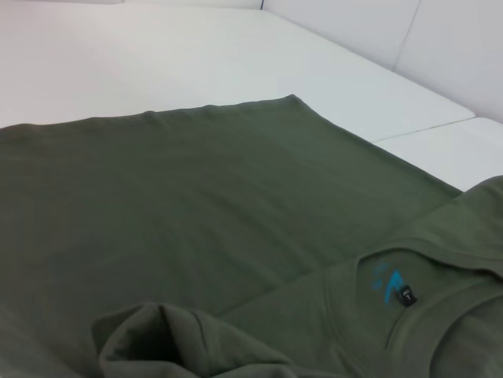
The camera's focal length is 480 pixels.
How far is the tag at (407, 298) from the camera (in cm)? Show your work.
Real size: about 1.6 cm
Endpoints: (401, 288), (411, 305)
Size in the image = sqrt((411 - 401)^2 + (305 - 288)^2) = 20 px
Distance = focal length * real size / size in the image = 480 * 1.6 / 20 = 38.4 cm
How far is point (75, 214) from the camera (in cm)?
36.7
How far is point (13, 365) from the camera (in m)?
0.25
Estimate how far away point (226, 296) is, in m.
0.33
